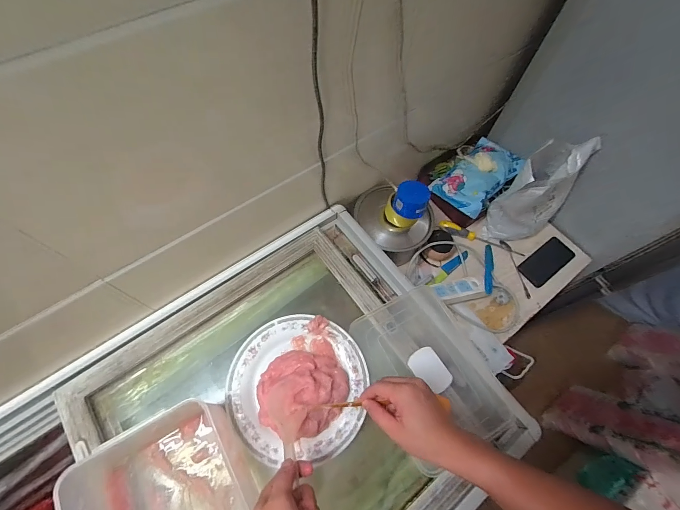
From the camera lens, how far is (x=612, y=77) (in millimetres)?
645

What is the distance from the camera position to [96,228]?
441 millimetres

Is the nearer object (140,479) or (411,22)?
(140,479)

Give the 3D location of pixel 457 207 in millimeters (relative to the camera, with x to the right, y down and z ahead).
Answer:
(312, -126, 845)

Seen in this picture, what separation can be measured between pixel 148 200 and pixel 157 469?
0.433 metres

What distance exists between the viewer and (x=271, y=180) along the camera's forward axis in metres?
0.581

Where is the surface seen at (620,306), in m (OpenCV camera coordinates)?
(1.341, 0.244, 1.527)

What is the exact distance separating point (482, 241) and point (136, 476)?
917mm

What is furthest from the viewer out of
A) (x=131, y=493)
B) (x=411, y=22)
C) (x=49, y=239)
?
(x=411, y=22)

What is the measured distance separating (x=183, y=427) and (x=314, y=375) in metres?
0.237

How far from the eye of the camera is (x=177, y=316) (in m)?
0.636

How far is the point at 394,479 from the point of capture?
548 millimetres

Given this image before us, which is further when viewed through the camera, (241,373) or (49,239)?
(241,373)

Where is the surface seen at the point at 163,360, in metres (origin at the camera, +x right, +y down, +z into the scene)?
(-0.339, 0.203, 0.613)

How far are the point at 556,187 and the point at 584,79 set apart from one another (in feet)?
0.781

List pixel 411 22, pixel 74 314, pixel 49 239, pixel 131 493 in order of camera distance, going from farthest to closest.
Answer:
pixel 411 22 → pixel 74 314 → pixel 131 493 → pixel 49 239

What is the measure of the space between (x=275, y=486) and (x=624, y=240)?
1000 millimetres

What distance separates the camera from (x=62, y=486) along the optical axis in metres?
0.423

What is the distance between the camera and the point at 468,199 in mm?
838

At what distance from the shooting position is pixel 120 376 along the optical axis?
59.3cm

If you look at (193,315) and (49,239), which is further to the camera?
(193,315)

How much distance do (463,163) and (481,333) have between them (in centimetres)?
47.2

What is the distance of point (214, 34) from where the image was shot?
356mm
